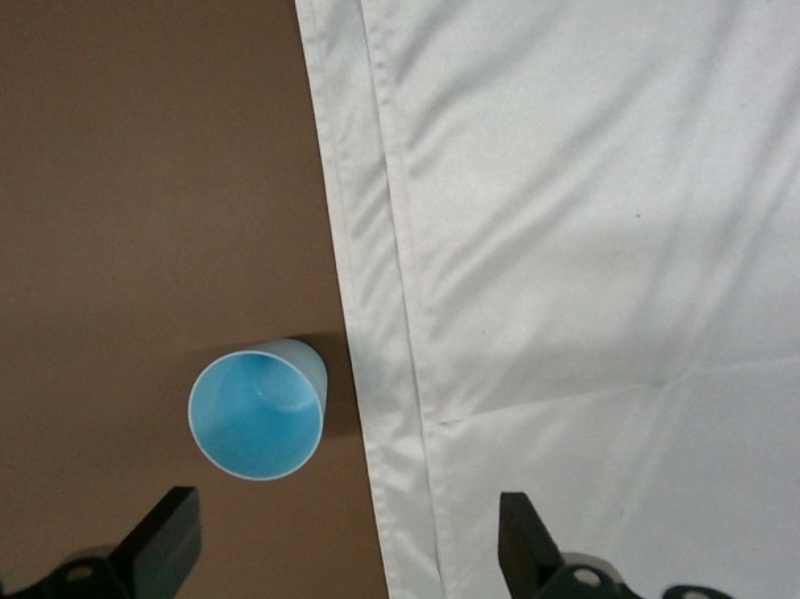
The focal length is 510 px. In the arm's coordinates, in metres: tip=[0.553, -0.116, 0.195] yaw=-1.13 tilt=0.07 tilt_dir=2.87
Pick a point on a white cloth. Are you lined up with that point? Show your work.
White cloth: pixel (564, 183)
Going straight down, the gripper lands at: (381, 370)
Gap right in the image ≈ 0.123 m
Gap up in the image ≈ 0.124 m
Image right, in the arm's axes = (cos(yaw), sin(yaw)) = (cos(-1.13), sin(-1.13)) = (0.427, -0.904)
Image up, in the arm's axes = (-sin(yaw), cos(yaw)) = (0.904, 0.427)
Move = gap right * image right + gap up * image up = 0.123 * (0.427, -0.904) + 0.124 * (0.904, 0.427) = (0.165, -0.058) m
Target = tip + move = (0.553, -0.116) + (0.165, -0.058) = (0.718, -0.174) m
Length of the move = sqrt(0.165^2 + (-0.058)^2) = 0.175 m
Lined up (within 0.02 m)? 0.175 >= 0.02, so no
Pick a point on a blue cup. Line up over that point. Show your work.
Blue cup: pixel (256, 402)
Going straight down, the gripper lands at: (381, 370)
Gap right in the image ≈ -0.088 m
Gap up in the image ≈ -0.022 m
Image right, in the arm's axes = (cos(yaw), sin(yaw)) = (cos(-1.13), sin(-1.13)) = (0.427, -0.904)
Image up, in the arm's axes = (-sin(yaw), cos(yaw)) = (0.904, 0.427)
Move = gap right * image right + gap up * image up = -0.088 * (0.427, -0.904) + (-0.022) * (0.904, 0.427) = (-0.057, 0.070) m
Target = tip + move = (0.553, -0.116) + (-0.057, 0.070) = (0.496, -0.046) m
Length of the move = sqrt((-0.057)^2 + 0.070^2) = 0.090 m
Lined up to begin with (within 0.02 m)? 0.090 >= 0.02, so no
